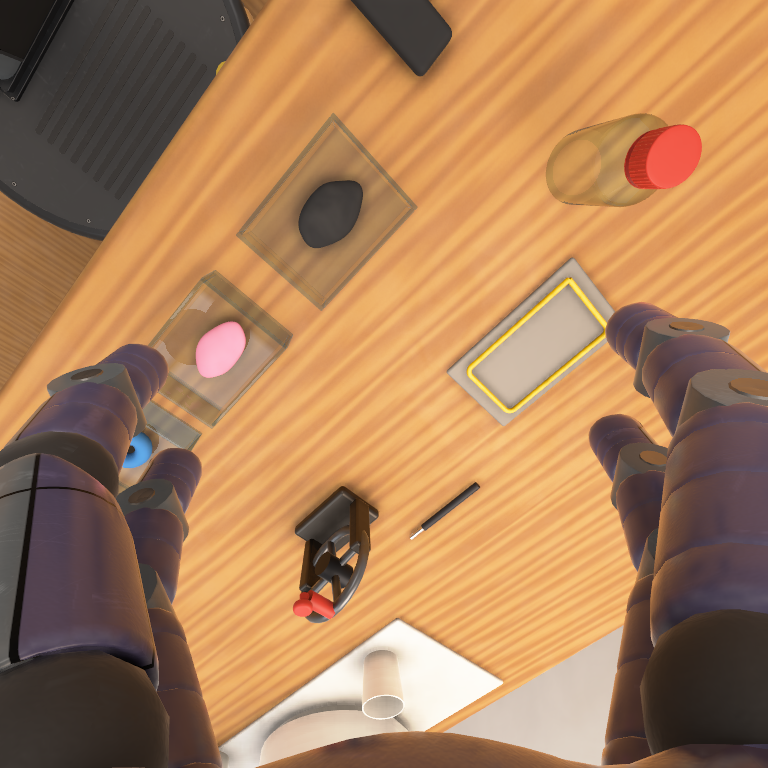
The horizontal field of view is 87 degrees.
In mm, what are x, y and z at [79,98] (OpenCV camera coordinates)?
(-544, -510, 723)

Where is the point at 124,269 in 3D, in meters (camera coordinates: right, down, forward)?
(-0.258, -0.114, 0.401)

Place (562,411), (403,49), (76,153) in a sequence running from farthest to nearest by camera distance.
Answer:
(76,153) → (562,411) → (403,49)

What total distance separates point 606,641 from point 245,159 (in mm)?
1531

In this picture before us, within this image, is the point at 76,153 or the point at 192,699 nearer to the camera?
the point at 192,699

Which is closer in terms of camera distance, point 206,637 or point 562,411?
point 562,411

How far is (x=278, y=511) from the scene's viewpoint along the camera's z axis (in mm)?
545

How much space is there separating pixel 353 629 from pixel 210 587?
23.7cm

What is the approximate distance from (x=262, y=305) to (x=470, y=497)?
368mm

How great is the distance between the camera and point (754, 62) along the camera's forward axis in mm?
363

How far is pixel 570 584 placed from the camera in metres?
0.648

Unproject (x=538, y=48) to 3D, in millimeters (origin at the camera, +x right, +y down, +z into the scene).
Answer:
(133, -289, 348)

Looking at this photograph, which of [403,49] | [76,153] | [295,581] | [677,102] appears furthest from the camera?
[76,153]

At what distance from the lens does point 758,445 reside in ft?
0.198

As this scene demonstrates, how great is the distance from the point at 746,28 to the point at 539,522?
0.568m

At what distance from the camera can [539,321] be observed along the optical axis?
44.8 centimetres

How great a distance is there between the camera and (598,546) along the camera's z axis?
2.018 ft

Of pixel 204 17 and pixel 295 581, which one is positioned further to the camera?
pixel 204 17

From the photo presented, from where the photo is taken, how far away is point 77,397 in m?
0.100

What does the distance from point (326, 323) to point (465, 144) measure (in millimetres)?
218

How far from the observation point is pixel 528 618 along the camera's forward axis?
0.677 meters

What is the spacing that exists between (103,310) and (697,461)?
0.497 meters

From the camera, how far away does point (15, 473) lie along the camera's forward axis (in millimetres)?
69
